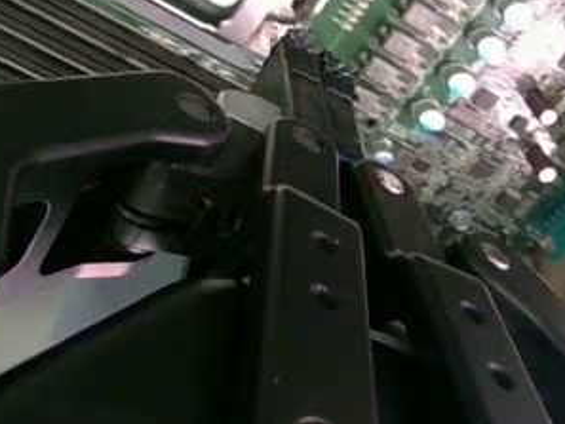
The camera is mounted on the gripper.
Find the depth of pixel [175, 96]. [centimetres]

Around 11.0 centimetres

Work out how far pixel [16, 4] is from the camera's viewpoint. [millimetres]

Around 216 millimetres

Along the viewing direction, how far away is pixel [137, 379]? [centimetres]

Around 7.2 centimetres

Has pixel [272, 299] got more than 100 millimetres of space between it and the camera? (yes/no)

No

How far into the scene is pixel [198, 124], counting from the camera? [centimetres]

Around 10.7 centimetres

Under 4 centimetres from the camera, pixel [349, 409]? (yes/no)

No

